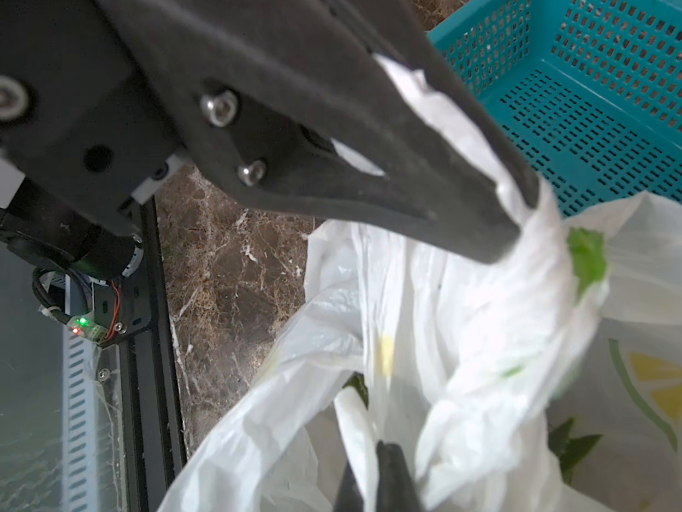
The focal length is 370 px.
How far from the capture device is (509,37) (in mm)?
420

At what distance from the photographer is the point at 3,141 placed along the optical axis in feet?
0.219

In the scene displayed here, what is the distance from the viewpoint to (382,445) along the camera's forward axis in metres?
0.084

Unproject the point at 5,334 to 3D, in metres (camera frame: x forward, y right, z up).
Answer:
(0.502, -0.417, -0.091)

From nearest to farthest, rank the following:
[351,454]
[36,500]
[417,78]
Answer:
[417,78]
[351,454]
[36,500]

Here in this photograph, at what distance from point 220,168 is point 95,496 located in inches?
17.25

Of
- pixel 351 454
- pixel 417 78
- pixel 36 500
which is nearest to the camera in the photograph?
pixel 417 78

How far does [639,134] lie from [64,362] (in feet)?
2.328

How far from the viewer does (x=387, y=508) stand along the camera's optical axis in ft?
0.229

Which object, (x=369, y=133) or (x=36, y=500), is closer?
(x=369, y=133)

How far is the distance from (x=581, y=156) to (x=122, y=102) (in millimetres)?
454

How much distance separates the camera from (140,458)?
398 millimetres

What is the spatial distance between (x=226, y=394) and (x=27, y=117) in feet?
1.225

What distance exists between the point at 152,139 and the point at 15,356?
0.545 meters

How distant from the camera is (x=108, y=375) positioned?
43.8 centimetres

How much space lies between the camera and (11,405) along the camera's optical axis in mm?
460

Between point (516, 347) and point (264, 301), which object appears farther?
point (264, 301)

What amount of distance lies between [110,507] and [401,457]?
0.427 m

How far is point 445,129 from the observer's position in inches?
2.45

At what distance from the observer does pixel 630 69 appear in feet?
1.228

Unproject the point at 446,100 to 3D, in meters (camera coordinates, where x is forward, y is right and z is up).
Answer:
(0.062, 0.019, 0.025)

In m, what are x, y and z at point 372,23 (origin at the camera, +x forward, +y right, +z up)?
(0.063, 0.006, 0.037)

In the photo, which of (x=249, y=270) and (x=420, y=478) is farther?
(x=249, y=270)
